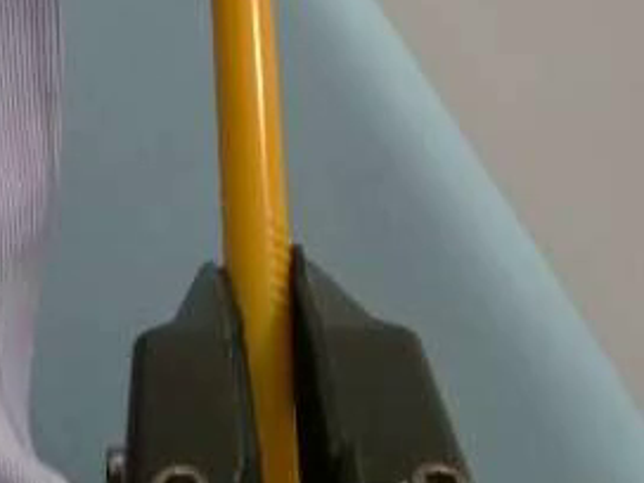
<question>Report the point-to-point distance between pixel (638, 121) and pixel (337, 358). (Unit: millimetres)</question>
<answer>About 602 millimeters</answer>
<question>Pixel (353, 245) is how far from the camera, in millimetres?</question>
<answer>About 556 millimeters</answer>
<question>Tell me: pixel (543, 401) or pixel (571, 53), which is nearer the camera?</question>
<answer>Pixel (543, 401)</answer>
<question>Does pixel (415, 119) lie beyond 400 millimeters of the camera? Yes or no?</question>
<answer>Yes</answer>
<question>What distance is pixel (417, 162) from the camera at, in millimetres?</question>
<answer>About 557 millimeters</answer>
<question>What depth does the camera see pixel (337, 358) at, in millimetres?</question>
<answer>About 106 millimeters</answer>
<question>Could you estimate how far pixel (638, 121) is from the camera, in millimetres?</question>
<answer>About 654 millimeters</answer>
<question>Give an estimate of the distance between pixel (415, 119) and pixel (417, 162). (Unit: millimetres)</question>
<answer>About 25 millimeters</answer>
